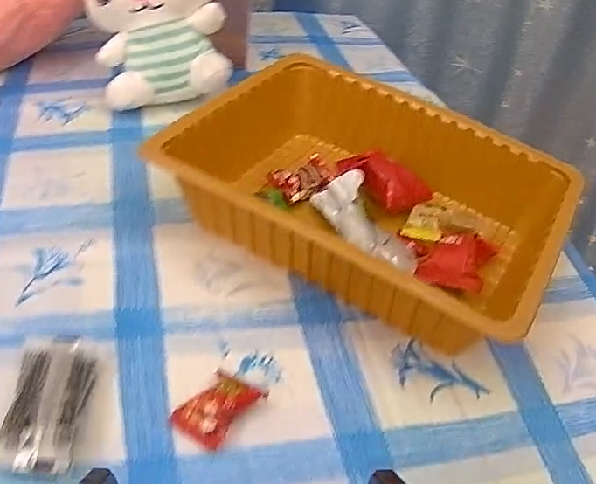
Q1. Give me the range from the camera to the pink plush near x=7, y=7.
A1. Estimated at 579 millimetres.

Q2. When you look at this picture and think about how far things are from the camera, which would you say is nearer, the spot at pixel x=466, y=346 or the white rabbit toy near x=160, y=24?
A2. Pretty sure it's the spot at pixel x=466, y=346.

Q3. How far away from the viewer does the silver packet near x=361, y=217 sit?
A3. I'd estimate 462 millimetres.

Q4. From the dark striped packet near x=46, y=404, how far is the white rabbit toy near x=160, y=24?
A4. 372 millimetres or so.

Q5. How do the spot at pixel x=96, y=46 and the dark striped packet near x=46, y=404 compare, which is closer to the camera?
A5. Should be the dark striped packet near x=46, y=404.

Q6. Find out if the spot at pixel x=191, y=300 is farther than 790 millimetres from the camera
A6. no

Q7. between the spot at pixel x=72, y=376 and the spot at pixel x=567, y=398 which is further from camera
A7. The more distant is the spot at pixel x=567, y=398.

Q8. What's the camera depth reading for the spot at pixel x=366, y=53?
A8. Somewhere near 775 millimetres.

